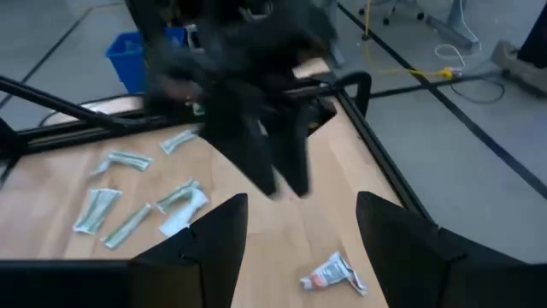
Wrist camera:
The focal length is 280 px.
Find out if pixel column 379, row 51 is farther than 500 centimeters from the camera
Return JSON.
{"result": false}
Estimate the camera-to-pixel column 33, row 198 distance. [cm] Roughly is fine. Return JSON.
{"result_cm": 52}
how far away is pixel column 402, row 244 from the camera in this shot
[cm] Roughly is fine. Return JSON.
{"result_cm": 7}
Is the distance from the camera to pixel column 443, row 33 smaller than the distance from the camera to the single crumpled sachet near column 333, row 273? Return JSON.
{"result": false}
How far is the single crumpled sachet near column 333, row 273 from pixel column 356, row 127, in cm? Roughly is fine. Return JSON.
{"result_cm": 31}
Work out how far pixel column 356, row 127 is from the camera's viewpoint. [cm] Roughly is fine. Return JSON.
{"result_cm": 57}
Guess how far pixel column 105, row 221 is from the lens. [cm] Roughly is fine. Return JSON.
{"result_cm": 47}
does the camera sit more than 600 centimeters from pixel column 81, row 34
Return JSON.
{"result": false}
